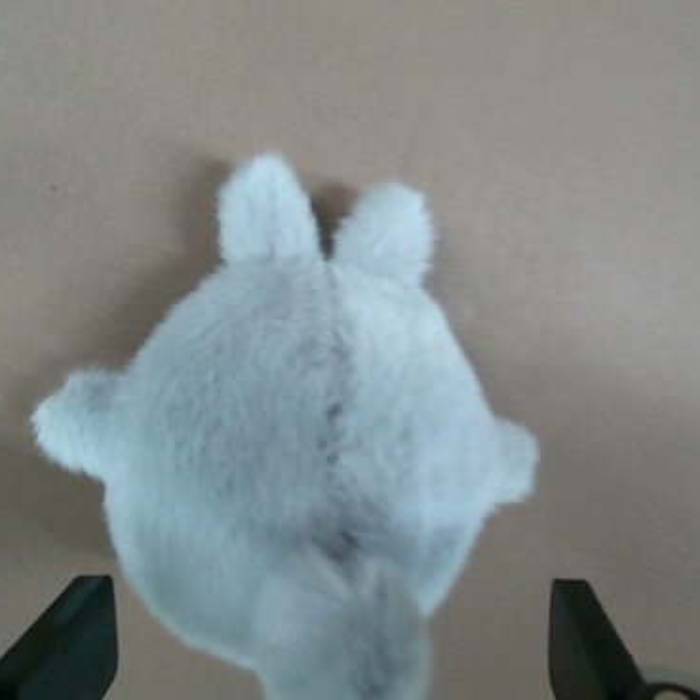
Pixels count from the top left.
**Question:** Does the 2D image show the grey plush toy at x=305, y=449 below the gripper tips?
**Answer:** No.

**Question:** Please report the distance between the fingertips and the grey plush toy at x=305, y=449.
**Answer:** 4.4 centimetres.

